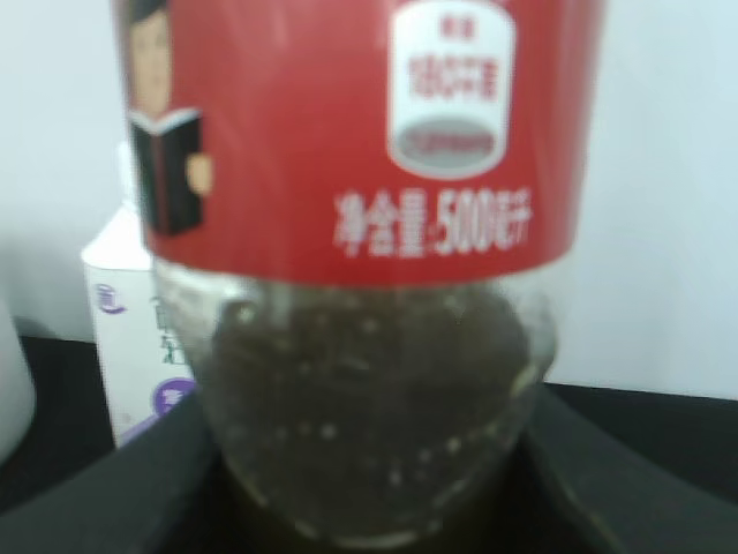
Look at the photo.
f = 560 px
What's the 3D distance point column 648, row 70 to point column 685, row 438 (inches)? Number only.
=> 6.8
the depth at point column 593, row 359 (inches)? Number only.
=> 13.0
What's the distance from my viewpoint to point column 690, row 151 (inches)? Number only.
=> 10.9
distance camera point column 718, row 34
In inches, please. Number only.
=> 10.0
camera to point column 36, row 463 distance pls
In inches, please. Number only.
=> 10.5
Is point column 648, row 70 in excess of 7 inches from the lens?
=> yes
What's the depth to point column 670, row 141 (inches)? Number only.
=> 10.9
